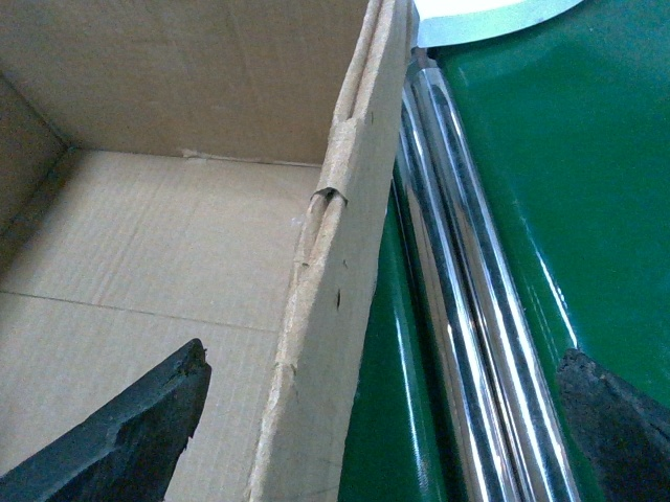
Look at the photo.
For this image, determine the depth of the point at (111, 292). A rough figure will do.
31 cm
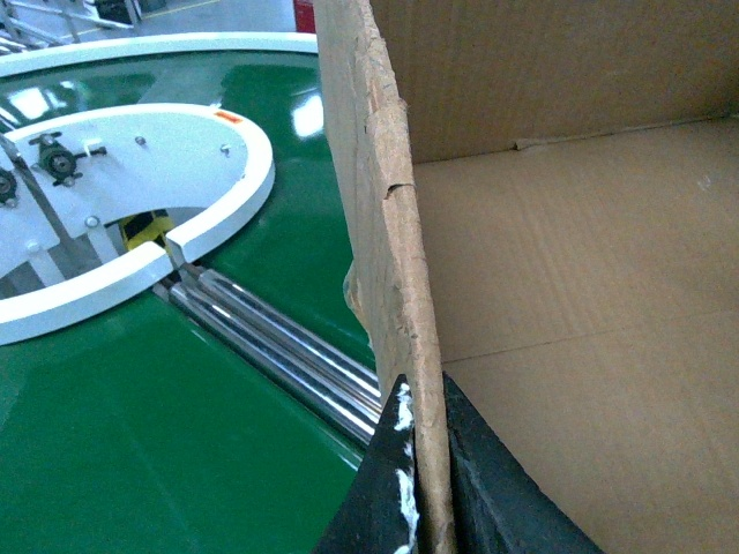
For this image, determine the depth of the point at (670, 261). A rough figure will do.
31 cm
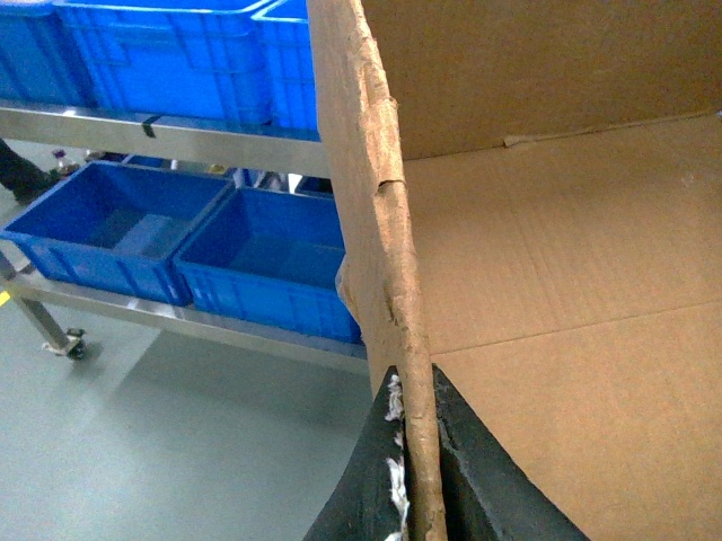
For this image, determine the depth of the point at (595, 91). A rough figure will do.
32 cm
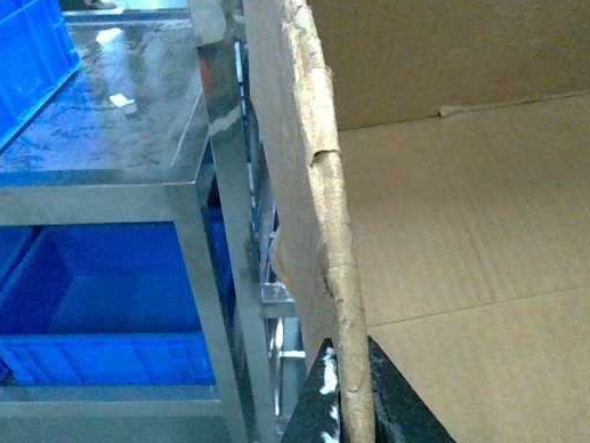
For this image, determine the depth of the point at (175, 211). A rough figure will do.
59 cm
